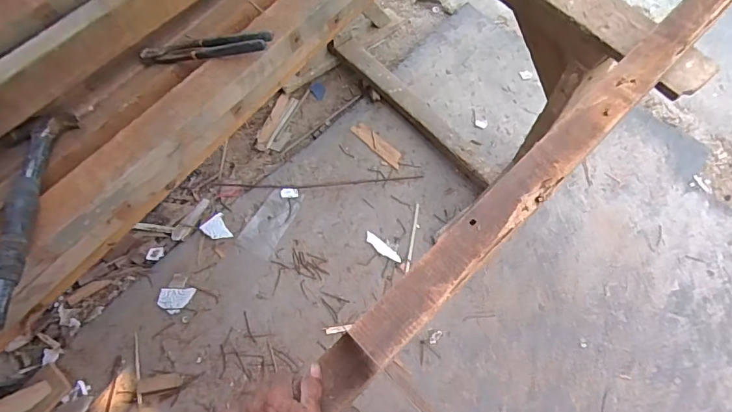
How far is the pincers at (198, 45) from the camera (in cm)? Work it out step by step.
Opposite edges: (139, 56), (273, 39)
Actual size ≈ 19.9 cm
Apparent size = √((273 − 139)² + (56 − 39)²) = 135 px
Focal length ≈ 450 px
Distance from the camera = focal length × actual size ÷ apparent size = 450 × 19.9 ÷ 135 = 66.3 cm
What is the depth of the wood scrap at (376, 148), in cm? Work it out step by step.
Opposite edges: (352, 126), (399, 166)
Actual size ≈ 21.7 cm
Apparent size = √((399 − 352)² + (166 − 126)²) = 62 px
Distance from the camera = focal length × actual size ÷ apparent size = 450 × 21.7 ÷ 62 = 157.5 cm
